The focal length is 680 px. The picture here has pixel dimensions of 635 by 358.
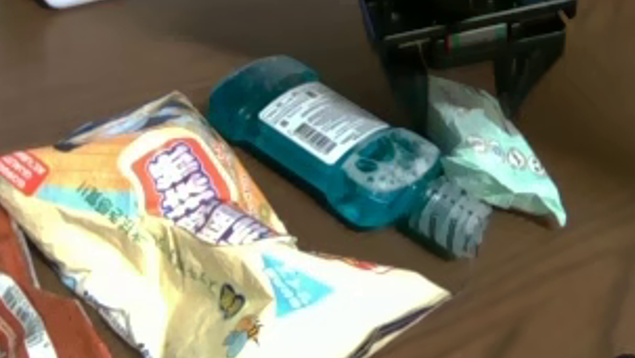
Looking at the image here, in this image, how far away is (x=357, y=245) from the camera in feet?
1.231

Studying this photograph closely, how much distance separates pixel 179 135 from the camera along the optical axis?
315mm

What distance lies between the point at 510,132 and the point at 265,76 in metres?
0.148

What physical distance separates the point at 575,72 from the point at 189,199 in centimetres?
39.5

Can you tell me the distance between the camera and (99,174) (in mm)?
300

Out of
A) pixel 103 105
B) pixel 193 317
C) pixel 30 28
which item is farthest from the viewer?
pixel 30 28

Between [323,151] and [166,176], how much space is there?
10.0 cm

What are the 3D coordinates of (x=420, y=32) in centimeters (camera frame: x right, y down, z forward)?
(5.1, -7.4, 34.3)

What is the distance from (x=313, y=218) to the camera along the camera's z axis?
0.384 meters

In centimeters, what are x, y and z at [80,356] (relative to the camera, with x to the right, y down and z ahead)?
(-9.1, 6.8, 25.7)

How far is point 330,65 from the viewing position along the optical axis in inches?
20.07

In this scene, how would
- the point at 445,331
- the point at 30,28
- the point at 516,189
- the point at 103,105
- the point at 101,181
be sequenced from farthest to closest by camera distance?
the point at 30,28, the point at 103,105, the point at 516,189, the point at 445,331, the point at 101,181

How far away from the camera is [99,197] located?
0.976 ft

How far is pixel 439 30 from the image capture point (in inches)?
13.48

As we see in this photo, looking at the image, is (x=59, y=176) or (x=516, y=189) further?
(x=516, y=189)

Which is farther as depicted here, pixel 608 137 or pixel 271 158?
pixel 608 137

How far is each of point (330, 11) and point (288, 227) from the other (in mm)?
262

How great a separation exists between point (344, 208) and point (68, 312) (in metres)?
0.159

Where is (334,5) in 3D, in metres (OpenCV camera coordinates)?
(0.014, -0.151, 0.587)

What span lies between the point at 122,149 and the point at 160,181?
24 mm

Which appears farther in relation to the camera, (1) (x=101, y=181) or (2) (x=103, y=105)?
(2) (x=103, y=105)

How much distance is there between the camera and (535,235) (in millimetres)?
409

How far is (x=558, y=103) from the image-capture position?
53.0 centimetres
